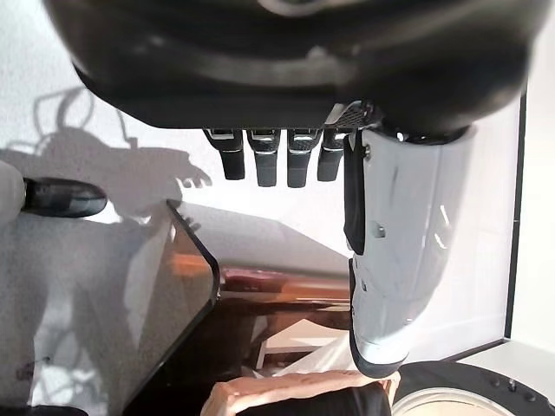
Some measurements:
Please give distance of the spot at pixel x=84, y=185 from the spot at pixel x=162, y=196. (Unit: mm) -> 129
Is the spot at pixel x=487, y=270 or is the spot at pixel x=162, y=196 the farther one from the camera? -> spot at pixel x=487, y=270
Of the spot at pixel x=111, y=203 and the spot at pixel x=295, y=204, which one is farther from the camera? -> spot at pixel x=295, y=204
